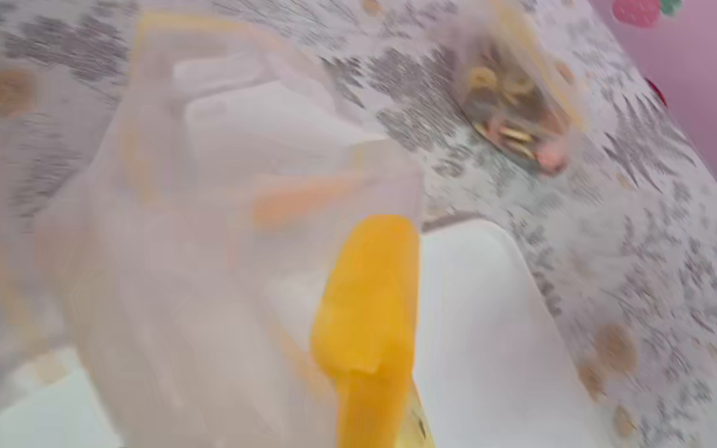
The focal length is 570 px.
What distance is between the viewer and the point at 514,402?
432mm

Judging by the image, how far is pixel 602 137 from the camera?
1.882 feet

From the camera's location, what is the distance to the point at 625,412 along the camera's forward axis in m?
0.464

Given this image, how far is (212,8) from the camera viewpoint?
488 millimetres

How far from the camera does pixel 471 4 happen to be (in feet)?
1.939

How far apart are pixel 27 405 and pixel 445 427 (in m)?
0.258

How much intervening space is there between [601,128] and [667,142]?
3.30 inches

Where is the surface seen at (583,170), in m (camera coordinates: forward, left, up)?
(0.548, -0.218, 0.050)

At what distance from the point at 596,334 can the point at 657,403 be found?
66mm

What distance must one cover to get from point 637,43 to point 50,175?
669 millimetres

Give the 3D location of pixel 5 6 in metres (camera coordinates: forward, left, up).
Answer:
(0.430, 0.271, 0.158)

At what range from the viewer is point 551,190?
52.5 centimetres

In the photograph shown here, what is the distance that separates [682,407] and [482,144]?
0.845 ft

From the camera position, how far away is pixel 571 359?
46.5 cm

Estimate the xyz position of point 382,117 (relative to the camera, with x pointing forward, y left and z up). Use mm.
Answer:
(499, -21, 89)

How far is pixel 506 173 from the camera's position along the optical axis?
515 mm

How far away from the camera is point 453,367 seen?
428 millimetres
